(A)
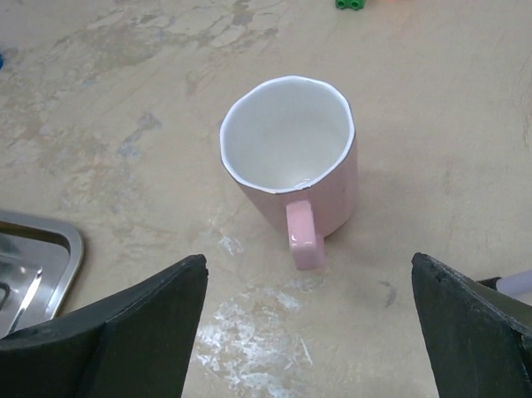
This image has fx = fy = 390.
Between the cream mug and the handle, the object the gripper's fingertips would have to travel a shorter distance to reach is the handle.
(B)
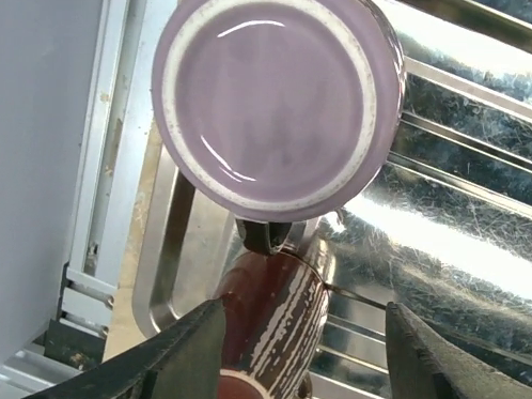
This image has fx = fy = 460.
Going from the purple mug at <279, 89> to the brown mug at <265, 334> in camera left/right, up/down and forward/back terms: 1.4 centimeters left, 9.1 centimeters down and 6.4 centimeters forward.
